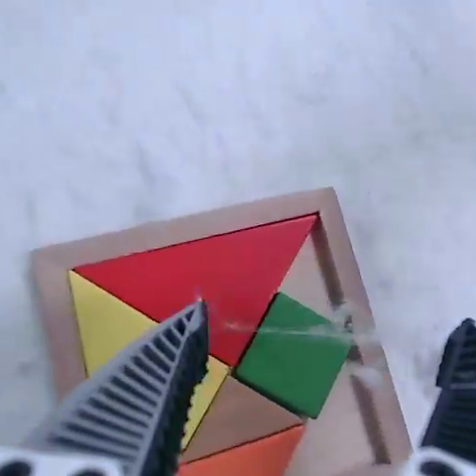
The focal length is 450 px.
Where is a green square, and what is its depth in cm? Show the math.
Pixel: (293, 351)
Opposite edges: (271, 399), (320, 315)
Span in the image = sqrt((320 - 271)^2 + (399 - 315)^2) = 97 px
Real span: about 3.5 cm
Distance = focal length * real span / span in the image = 450 * 3.5 / 97 = 16.2 cm
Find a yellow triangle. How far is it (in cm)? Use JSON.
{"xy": [105, 321], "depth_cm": 15.3}
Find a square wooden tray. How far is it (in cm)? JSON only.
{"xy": [175, 231], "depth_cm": 16.4}
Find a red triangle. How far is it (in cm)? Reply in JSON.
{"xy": [214, 269], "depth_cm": 16.3}
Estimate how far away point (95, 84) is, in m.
0.179
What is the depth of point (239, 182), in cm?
18.1
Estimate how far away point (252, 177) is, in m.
0.183
